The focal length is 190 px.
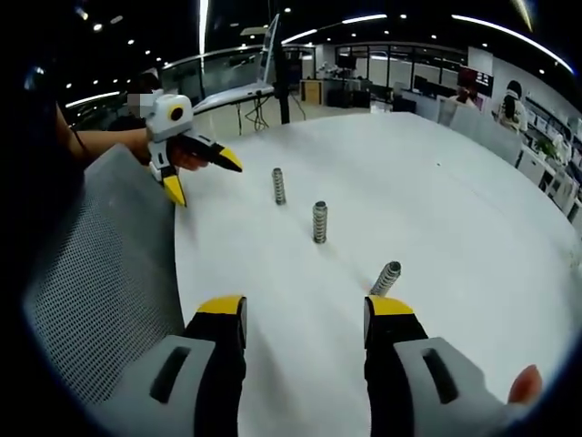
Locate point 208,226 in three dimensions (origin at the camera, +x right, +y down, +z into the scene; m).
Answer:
(-0.137, 0.015, 0.275)

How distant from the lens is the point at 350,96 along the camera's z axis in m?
4.001

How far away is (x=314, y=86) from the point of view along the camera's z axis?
412.0 cm

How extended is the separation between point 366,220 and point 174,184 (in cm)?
27.3

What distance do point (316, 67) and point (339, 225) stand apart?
591.2 cm

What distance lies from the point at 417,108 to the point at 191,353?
4.717 m

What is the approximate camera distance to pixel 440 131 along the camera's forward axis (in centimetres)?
67.6

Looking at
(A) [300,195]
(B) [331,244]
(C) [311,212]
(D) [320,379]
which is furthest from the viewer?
(A) [300,195]

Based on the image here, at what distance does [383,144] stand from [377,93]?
16.044ft

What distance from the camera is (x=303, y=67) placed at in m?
4.382

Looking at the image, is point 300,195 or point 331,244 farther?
point 300,195

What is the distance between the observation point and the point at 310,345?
147mm

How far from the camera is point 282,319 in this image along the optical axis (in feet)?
0.553

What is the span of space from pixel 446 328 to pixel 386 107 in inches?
191.90

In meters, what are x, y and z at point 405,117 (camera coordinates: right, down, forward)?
(0.565, -0.520, 0.809)

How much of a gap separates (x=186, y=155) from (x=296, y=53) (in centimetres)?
593.6

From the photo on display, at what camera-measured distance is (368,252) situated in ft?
0.727

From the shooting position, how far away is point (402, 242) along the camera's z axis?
8.97 inches

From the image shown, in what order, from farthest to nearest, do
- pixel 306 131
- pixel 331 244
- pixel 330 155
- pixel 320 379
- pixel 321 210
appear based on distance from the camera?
pixel 306 131
pixel 330 155
pixel 331 244
pixel 321 210
pixel 320 379

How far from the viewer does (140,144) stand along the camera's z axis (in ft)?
0.802

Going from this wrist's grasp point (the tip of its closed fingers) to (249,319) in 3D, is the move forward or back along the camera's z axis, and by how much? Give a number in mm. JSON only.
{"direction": "forward", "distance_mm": 44}

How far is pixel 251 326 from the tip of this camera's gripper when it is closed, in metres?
0.076

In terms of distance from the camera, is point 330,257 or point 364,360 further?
point 330,257

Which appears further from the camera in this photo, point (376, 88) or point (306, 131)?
point (376, 88)

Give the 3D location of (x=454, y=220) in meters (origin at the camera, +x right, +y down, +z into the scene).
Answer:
(0.264, 0.007, 0.248)

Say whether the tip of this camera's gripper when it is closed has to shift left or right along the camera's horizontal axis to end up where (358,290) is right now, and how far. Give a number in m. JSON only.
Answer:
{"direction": "right", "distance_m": 0.060}

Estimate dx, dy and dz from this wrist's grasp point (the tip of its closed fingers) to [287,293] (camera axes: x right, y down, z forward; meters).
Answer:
(-0.015, 0.018, 0.065)
